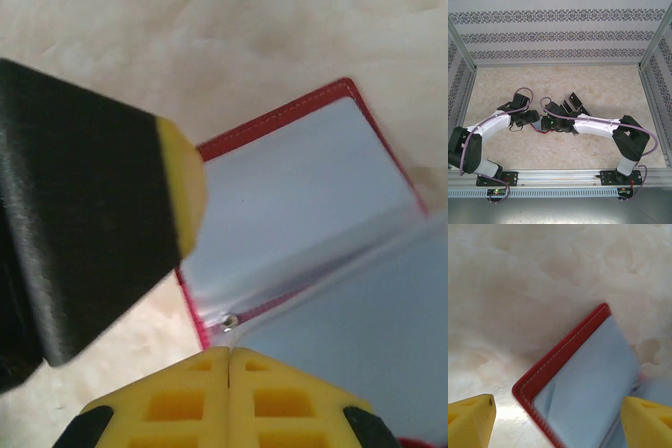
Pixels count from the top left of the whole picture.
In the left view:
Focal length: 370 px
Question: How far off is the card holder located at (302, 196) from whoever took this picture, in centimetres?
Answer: 15.2 cm.

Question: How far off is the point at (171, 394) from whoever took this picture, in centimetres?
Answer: 7.0 cm.

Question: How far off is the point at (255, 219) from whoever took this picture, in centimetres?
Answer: 15.4 cm.

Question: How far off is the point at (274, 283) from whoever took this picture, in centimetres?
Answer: 15.2 cm.

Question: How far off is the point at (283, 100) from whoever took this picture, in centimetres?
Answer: 18.1 cm.

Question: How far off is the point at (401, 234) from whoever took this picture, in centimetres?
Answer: 14.4 cm.

